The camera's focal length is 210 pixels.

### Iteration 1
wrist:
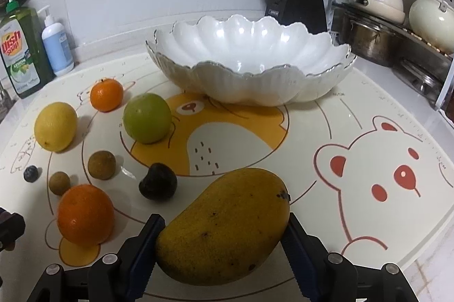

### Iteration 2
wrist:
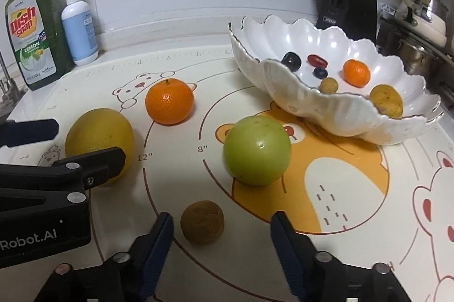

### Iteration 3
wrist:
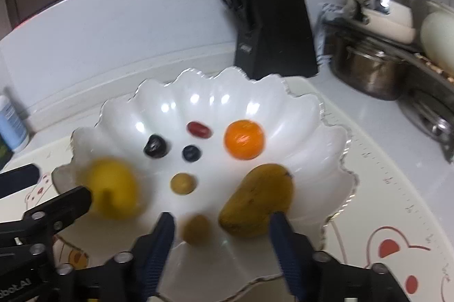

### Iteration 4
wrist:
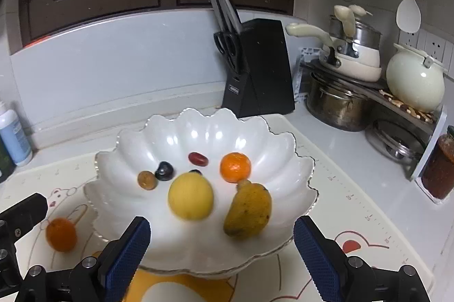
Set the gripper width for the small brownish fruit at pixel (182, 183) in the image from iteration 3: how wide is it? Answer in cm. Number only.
2.7
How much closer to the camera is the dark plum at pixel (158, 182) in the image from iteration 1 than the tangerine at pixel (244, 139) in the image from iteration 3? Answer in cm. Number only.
7.5
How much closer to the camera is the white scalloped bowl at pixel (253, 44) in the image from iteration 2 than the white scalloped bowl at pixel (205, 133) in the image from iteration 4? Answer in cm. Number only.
9.8
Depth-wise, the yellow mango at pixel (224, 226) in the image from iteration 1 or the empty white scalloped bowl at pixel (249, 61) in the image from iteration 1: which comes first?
yellow mango
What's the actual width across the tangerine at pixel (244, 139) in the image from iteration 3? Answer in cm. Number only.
4.5
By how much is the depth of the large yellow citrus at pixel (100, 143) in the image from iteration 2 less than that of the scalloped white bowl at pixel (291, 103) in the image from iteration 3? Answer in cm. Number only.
11.5
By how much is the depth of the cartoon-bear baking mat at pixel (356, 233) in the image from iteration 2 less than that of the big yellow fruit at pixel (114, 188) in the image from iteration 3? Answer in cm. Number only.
3.2
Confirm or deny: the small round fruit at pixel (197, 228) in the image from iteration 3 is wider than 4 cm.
No
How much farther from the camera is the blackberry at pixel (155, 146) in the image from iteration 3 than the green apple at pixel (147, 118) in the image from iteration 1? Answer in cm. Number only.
5.9
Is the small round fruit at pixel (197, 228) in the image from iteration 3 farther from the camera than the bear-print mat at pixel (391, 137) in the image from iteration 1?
No
